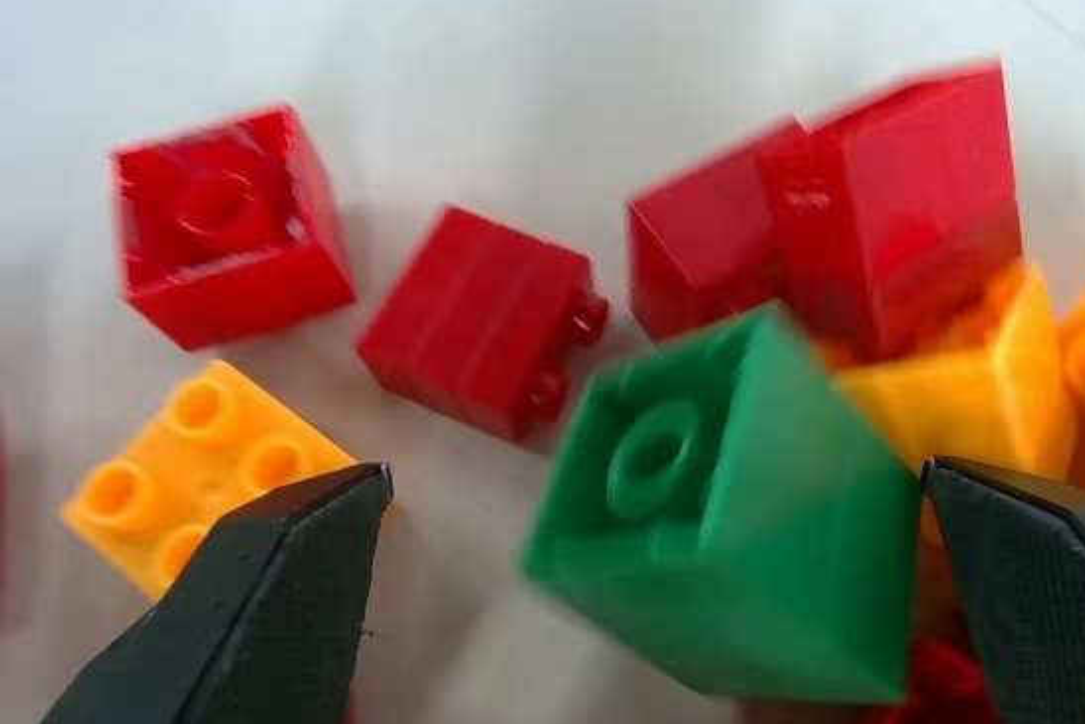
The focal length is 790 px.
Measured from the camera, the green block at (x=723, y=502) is 7.8 centimetres away.
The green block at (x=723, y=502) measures 4.8 centimetres across.
